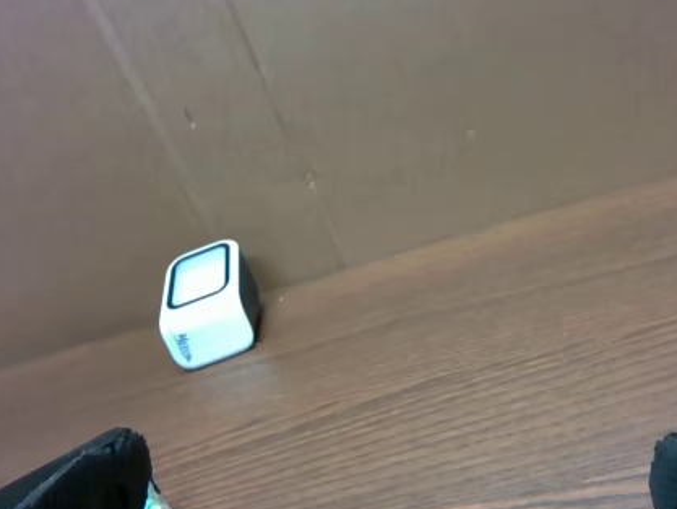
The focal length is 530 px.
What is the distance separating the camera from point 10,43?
2.052ft

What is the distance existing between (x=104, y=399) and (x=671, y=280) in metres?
0.580

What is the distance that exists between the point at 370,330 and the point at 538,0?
0.365m

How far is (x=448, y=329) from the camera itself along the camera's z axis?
18.07 inches

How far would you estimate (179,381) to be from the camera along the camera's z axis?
1.874 feet

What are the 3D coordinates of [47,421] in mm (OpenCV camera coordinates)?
(-313, 183, 609)

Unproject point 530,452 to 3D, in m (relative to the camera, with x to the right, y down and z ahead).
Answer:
(0.117, 0.121, 0.307)

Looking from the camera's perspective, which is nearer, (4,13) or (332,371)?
(332,371)

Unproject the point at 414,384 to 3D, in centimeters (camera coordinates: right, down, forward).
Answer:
(6.1, 10.3, 41.1)

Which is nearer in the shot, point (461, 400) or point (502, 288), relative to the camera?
point (461, 400)

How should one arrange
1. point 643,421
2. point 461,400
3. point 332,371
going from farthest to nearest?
point 332,371, point 461,400, point 643,421

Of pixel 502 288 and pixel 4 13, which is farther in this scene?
pixel 4 13

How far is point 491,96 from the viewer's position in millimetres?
551

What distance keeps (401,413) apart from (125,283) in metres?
0.495

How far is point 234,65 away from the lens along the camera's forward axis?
590 millimetres

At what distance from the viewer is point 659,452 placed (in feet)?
0.282

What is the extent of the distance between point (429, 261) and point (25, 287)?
565 millimetres

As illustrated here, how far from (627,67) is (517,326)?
30.6 centimetres

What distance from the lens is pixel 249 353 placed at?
56.6 centimetres

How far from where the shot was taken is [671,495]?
0.081 metres

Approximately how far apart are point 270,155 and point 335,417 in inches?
13.02

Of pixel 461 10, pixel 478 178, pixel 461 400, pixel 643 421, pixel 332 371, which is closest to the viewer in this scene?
pixel 643 421

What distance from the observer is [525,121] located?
0.554m
